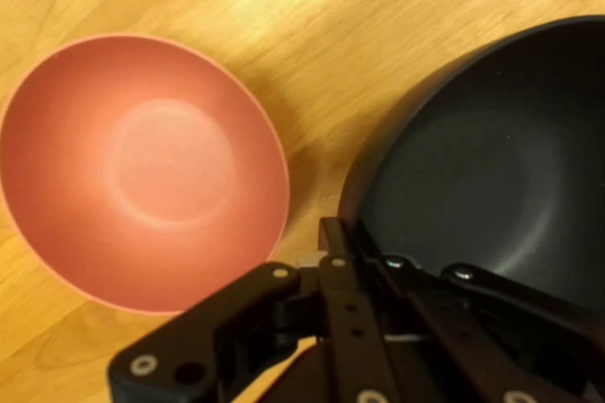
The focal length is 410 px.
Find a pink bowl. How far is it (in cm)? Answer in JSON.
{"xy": [142, 169], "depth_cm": 30.1}
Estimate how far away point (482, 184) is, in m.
0.205
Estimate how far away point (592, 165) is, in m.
0.194
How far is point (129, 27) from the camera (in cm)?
26.8
